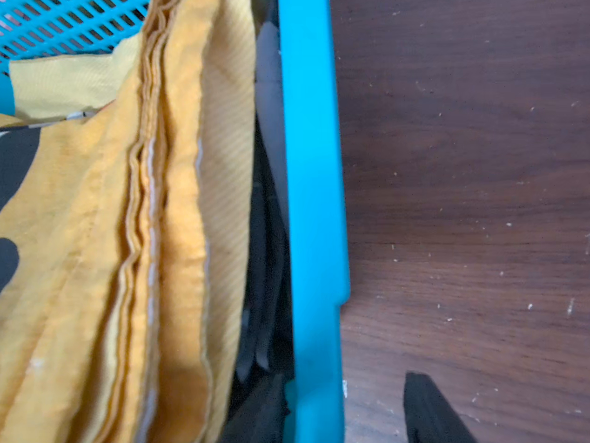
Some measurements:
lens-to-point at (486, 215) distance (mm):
158
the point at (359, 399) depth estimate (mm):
177
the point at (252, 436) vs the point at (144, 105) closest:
point at (252, 436)
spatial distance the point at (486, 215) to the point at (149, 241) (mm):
158
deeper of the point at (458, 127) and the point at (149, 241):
point at (458, 127)
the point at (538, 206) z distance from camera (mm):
149
